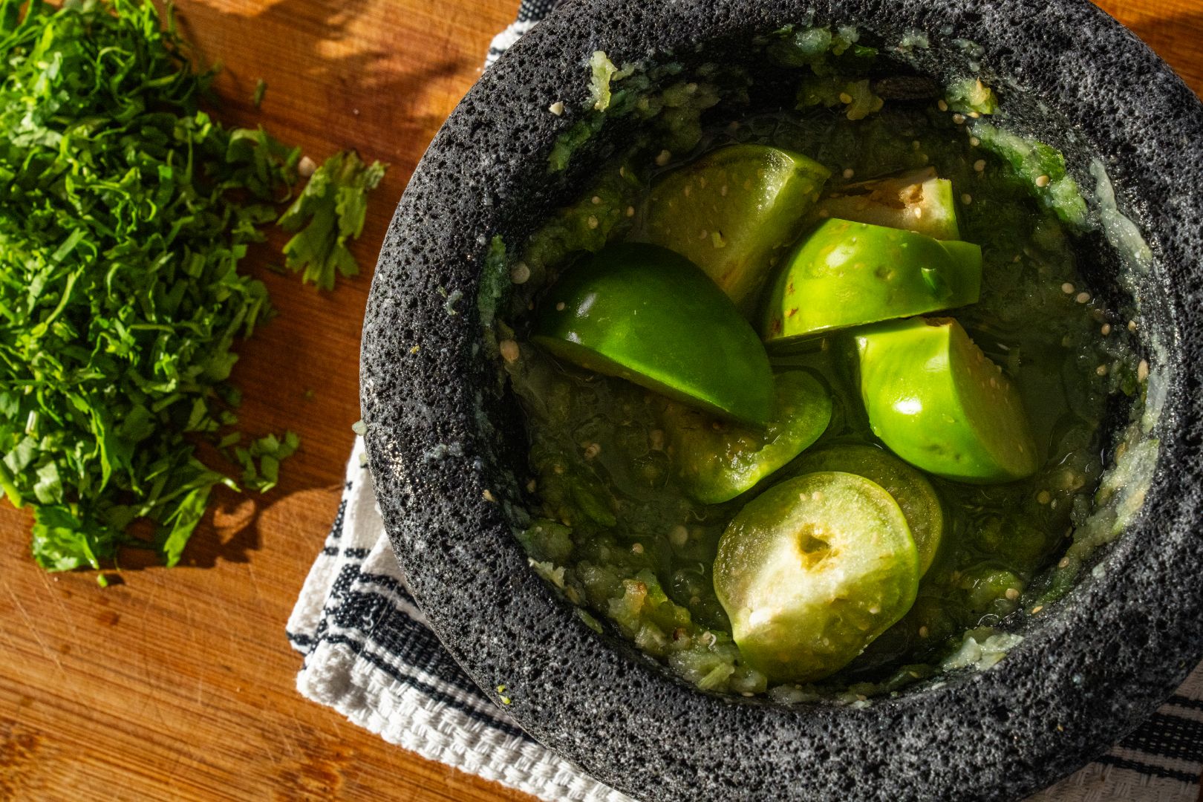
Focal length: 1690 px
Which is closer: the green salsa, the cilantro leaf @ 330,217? the green salsa
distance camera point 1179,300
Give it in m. around 0.298 m
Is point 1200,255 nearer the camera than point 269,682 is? yes
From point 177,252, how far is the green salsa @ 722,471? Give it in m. around 0.153 m
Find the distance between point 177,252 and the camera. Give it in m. around 0.399 m
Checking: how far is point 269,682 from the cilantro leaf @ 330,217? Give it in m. around 0.110 m
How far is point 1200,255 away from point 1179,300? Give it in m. around 0.009 m
